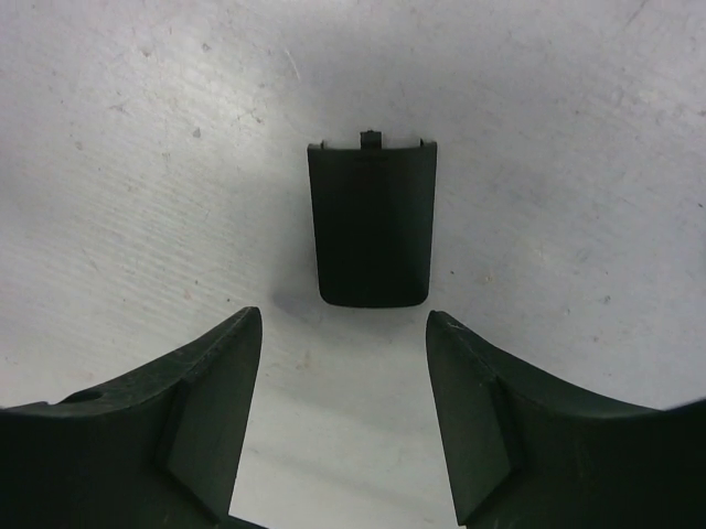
### In the left-right direction, how far is the small black back cover near 371,190 from the fingers? In inches, please. Leave out the unit. Positive means right.
+0.4

### How far ahead along the tool axis is the small black back cover near 371,190 from the TCP? In inches, please. Leave out the unit.
0.8

